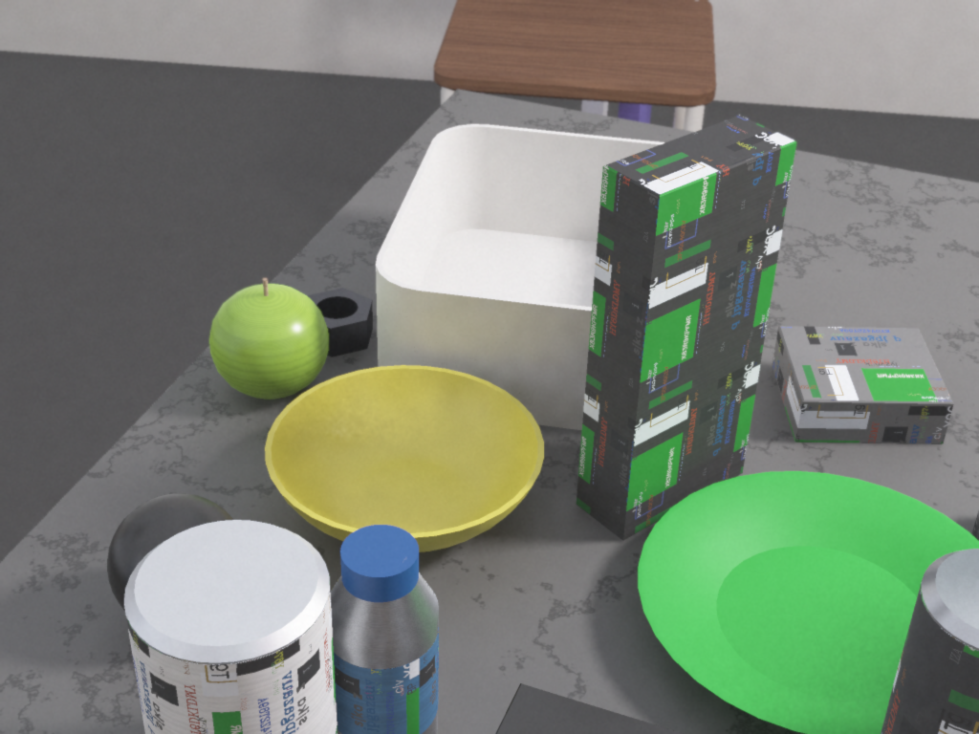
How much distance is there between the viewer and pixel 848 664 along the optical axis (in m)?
0.641

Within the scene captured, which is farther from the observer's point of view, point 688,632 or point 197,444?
point 197,444

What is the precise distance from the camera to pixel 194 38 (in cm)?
331.3

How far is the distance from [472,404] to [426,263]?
178 millimetres

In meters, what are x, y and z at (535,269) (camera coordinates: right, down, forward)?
(0.030, -0.062, 0.915)

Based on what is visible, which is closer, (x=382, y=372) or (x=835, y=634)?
(x=835, y=634)

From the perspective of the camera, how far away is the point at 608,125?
1098 millimetres

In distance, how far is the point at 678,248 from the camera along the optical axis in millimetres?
625

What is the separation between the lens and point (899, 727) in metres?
0.523

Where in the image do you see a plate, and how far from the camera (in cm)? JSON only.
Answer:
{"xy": [794, 593], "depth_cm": 67.7}

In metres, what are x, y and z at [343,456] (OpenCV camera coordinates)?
(-0.076, 0.046, 0.747)

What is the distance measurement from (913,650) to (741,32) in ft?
9.232

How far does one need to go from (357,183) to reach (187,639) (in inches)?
96.02

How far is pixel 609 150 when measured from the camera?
0.907 meters

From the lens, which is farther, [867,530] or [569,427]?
[569,427]

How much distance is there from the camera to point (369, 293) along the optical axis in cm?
89.2

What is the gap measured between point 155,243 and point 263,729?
2.247 metres

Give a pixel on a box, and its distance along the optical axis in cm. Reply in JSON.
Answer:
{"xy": [860, 385], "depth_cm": 77.5}
